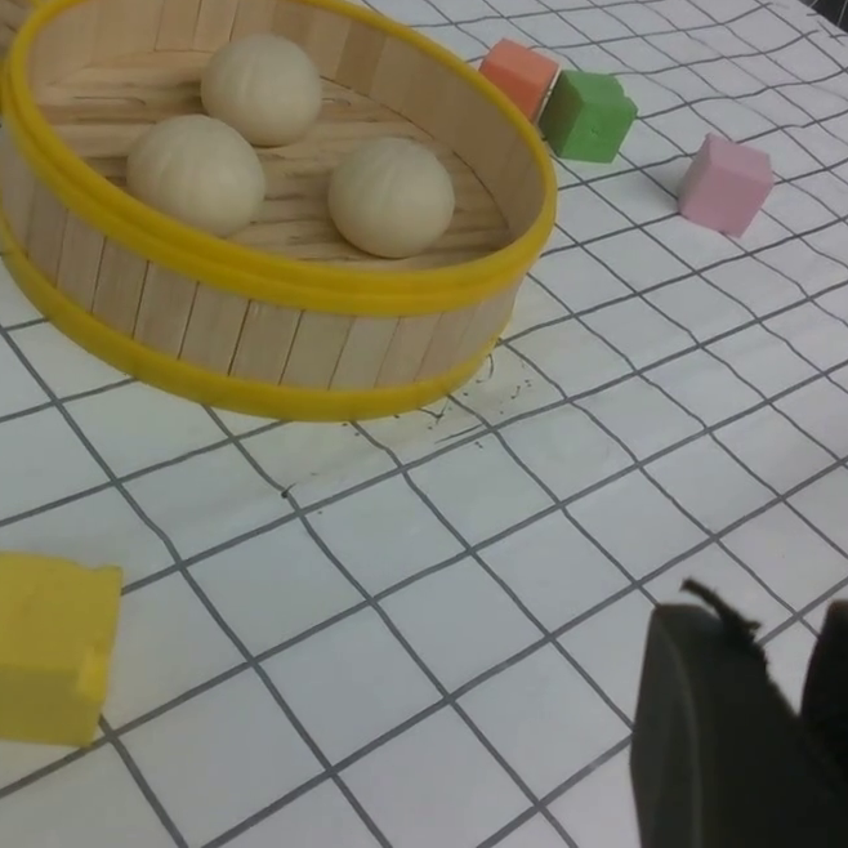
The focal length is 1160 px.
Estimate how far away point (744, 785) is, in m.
0.086
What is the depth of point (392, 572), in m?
0.384
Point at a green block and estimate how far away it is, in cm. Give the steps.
Pixel: (589, 115)
Endpoints: (566, 159), (608, 75)
Size in pixels = √((608 - 566)² + (159 - 75)²) = 94 px
True size ≈ 5.1 cm
Distance from the camera = focal length · true size / size in pixels = 1160 · 5.1 / 94 = 62.9 cm
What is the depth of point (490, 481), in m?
0.430
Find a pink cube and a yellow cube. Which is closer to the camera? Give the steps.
Pink cube: pixel (727, 179), depth ≈ 60.4 cm
Yellow cube: pixel (45, 633), depth ≈ 29.5 cm
Compare the depths: 29.5 < 60.4
Closer: yellow cube
